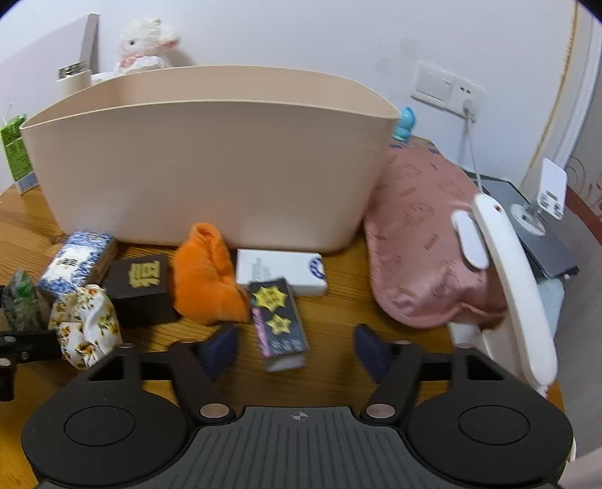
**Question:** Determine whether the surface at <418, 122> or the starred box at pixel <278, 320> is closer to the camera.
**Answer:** the starred box at pixel <278, 320>

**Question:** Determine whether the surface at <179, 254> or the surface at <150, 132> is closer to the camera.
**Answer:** the surface at <150, 132>

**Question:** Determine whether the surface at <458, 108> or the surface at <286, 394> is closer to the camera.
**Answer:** the surface at <286, 394>

